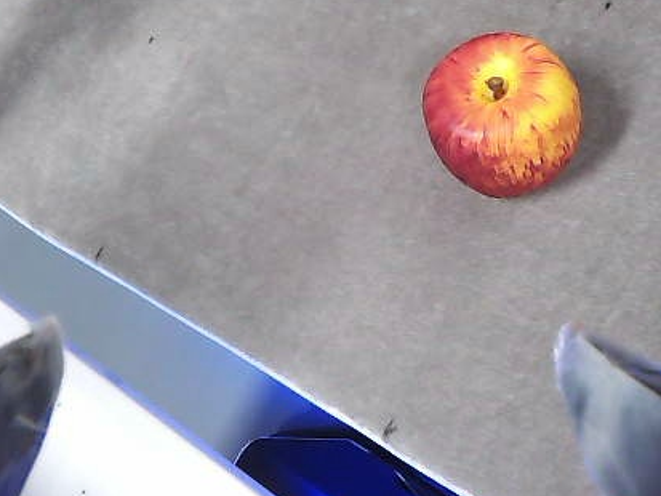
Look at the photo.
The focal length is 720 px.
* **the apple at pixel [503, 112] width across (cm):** 7.4
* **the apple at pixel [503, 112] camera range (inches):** 12.3
